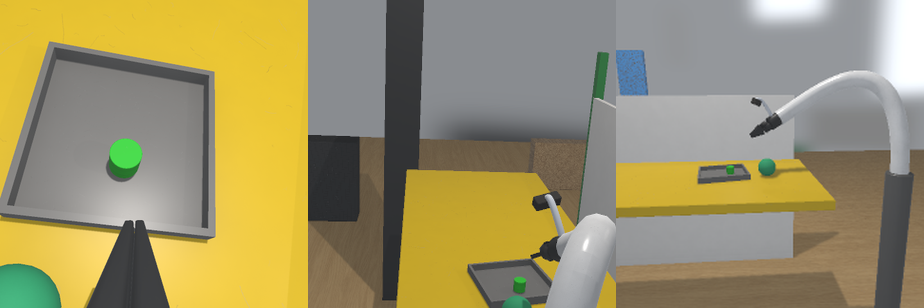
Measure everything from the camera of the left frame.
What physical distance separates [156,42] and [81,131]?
0.153 m

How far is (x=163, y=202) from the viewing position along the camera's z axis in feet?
0.875

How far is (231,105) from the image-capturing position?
0.329 metres

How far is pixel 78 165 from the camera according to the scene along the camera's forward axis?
267 millimetres

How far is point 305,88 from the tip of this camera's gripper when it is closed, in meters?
0.338

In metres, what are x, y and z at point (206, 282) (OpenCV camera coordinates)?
(0.046, 0.113, 0.248)

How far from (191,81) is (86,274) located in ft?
0.751

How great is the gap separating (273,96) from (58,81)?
250 mm

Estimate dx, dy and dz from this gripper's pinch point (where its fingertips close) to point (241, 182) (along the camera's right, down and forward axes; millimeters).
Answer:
(98, -2, 179)

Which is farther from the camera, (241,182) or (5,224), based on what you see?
(241,182)

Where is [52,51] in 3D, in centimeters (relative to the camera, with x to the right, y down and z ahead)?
(-10.5, -10.7, 29.3)

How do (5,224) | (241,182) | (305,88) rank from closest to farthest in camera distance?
(5,224) < (241,182) < (305,88)

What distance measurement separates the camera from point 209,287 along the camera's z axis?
0.810ft

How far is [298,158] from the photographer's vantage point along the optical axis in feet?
1.035

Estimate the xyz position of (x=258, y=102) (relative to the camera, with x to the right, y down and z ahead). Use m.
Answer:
(0.124, -0.062, 0.337)

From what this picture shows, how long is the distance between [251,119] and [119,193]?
17.5 centimetres

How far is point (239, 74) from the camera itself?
0.349 metres

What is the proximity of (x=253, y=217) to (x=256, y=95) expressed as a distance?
0.149 meters

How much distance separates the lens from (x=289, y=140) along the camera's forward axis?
323 millimetres

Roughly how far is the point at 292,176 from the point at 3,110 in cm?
30.7

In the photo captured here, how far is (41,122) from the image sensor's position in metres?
0.278

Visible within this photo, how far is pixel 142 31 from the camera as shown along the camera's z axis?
35.1 centimetres

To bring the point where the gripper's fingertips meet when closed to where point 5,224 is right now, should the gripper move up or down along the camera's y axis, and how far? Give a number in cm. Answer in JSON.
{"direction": "down", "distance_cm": 2.8}

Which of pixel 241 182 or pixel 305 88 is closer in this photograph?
pixel 241 182

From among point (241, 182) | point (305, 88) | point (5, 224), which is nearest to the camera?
point (5, 224)
